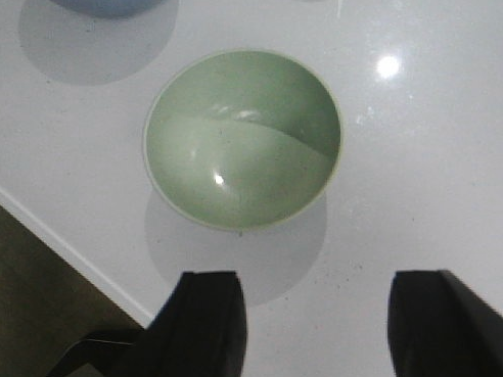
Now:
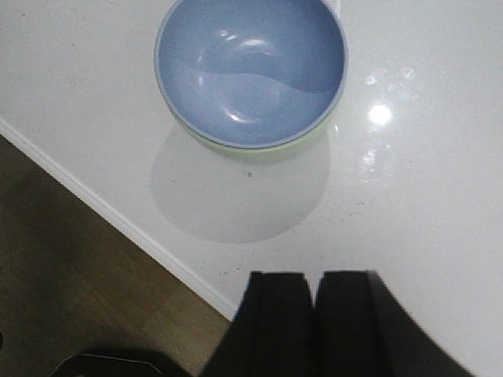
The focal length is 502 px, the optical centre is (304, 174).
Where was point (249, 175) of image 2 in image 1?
[241, 233]
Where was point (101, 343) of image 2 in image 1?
[107, 324]
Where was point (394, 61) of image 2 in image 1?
[398, 100]
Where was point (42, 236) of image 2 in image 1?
hidden
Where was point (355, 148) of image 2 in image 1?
[354, 203]
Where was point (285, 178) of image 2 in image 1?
[279, 237]
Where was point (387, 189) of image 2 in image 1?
[388, 251]
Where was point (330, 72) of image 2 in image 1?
[327, 129]
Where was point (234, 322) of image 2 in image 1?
on the gripper
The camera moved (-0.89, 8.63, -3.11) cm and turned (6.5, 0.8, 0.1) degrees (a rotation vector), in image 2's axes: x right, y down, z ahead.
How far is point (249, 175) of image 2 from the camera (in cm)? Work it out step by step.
In image 1: (241, 233)
Lens distortion: small
Corrected for the turn = (241, 233) rotated by (-6.5, -0.8, -0.1) degrees = (233, 292)
Parallax in y = 292 - 175 = 117 px
Pixels from centre = 292 - 174 = 118 px
Depth = (focal length * move down - pixels from centre * move ahead) / parallax = (502 * 8.63 - 118 * (-3.11)) / 117 = (4332.26 - (-366.98)) / 117 = 4699.24 / 117 = 40.2 cm
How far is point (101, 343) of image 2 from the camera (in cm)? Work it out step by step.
In image 1: (107, 324)
Lens distortion: small
Corrected for the turn = (107, 324) rotated by (-6.5, -0.8, -0.1) degrees = (91, 390)
Parallax in y = 390 - 343 = 47 px
Pixels from centre = 390 - 174 = 216 px
Depth = (focal length * move down - pixels from centre * move ahead) / parallax = (502 * 8.63 - 216 * (-3.11)) / 47 = (4332.26 - (-671.76)) / 47 = 5004.02 / 47 = 106.5 cm
